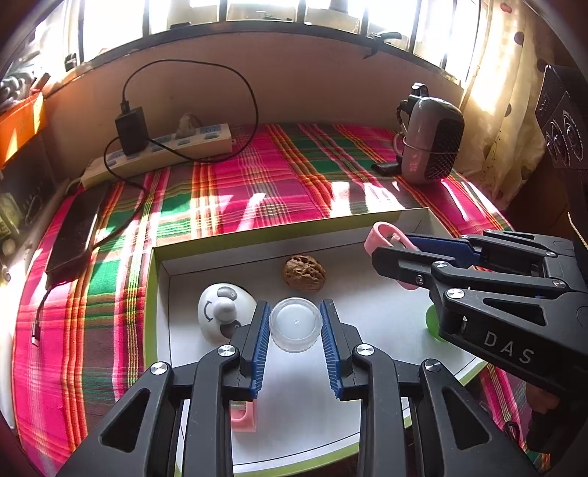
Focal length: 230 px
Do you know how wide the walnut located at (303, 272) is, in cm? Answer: approximately 2.9 centimetres
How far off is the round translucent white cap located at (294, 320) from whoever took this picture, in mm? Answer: approximately 110 millimetres
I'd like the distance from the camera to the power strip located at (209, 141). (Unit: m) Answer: approximately 0.276 metres
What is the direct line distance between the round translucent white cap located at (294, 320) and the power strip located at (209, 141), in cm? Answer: approximately 27.7 centimetres
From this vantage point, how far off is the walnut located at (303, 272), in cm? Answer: approximately 14.6 centimetres
